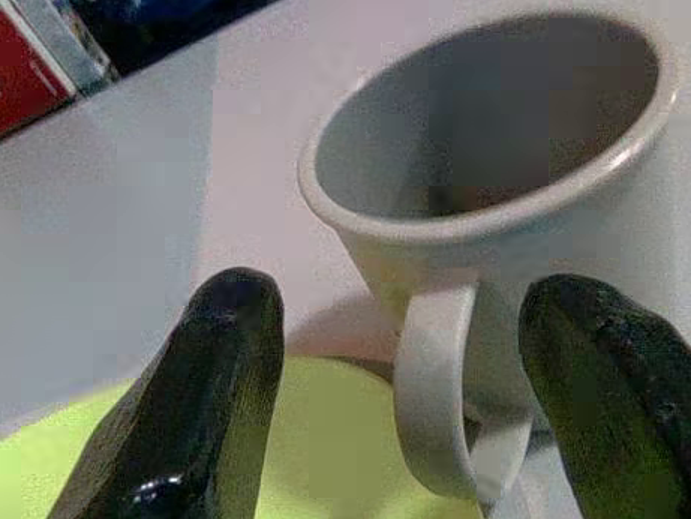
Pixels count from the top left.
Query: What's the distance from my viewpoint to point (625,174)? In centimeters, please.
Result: 10.8 centimeters.
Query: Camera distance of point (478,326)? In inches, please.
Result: 4.9 inches.
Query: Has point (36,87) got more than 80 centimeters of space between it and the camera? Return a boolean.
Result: False
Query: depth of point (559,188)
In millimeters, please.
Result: 105 millimeters.
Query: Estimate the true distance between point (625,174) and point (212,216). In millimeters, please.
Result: 227 millimeters.
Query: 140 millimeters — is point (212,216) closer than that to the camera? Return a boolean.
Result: False
